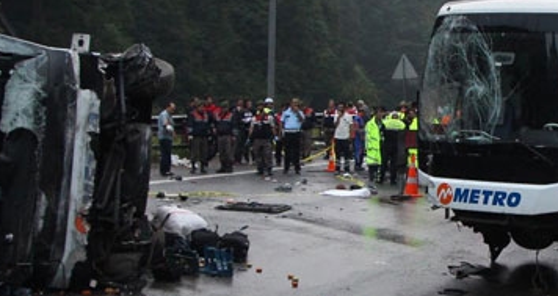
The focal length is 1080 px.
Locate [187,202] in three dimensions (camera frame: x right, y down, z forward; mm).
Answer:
(-1432, 853, 17066)

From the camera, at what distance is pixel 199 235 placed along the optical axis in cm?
1133

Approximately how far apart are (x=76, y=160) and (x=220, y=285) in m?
1.96

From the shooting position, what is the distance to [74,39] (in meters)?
9.70

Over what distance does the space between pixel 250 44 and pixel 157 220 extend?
59.0 metres

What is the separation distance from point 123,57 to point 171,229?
216cm

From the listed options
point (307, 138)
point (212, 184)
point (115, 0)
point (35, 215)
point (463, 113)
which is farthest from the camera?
point (115, 0)

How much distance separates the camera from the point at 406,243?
13.4 meters

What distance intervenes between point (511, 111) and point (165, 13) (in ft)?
183

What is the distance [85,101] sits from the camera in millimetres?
9427

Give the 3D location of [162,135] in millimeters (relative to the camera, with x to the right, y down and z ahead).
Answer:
(-2413, -266, 22486)

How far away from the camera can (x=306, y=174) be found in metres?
25.0

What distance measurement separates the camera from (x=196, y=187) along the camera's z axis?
20.2m

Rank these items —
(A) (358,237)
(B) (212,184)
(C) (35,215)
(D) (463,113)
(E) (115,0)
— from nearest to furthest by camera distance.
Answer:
(C) (35,215)
(D) (463,113)
(A) (358,237)
(B) (212,184)
(E) (115,0)

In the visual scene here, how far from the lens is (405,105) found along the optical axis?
2320 cm

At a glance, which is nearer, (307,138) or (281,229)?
(281,229)

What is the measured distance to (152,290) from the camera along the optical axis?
10050mm

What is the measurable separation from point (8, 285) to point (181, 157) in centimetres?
1890

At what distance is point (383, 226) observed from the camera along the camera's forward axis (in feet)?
49.2

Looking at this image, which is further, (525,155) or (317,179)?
(317,179)

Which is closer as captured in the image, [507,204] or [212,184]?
[507,204]

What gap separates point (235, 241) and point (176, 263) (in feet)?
3.56

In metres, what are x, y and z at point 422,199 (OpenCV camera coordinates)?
(2.48, 0.89, 18.65)
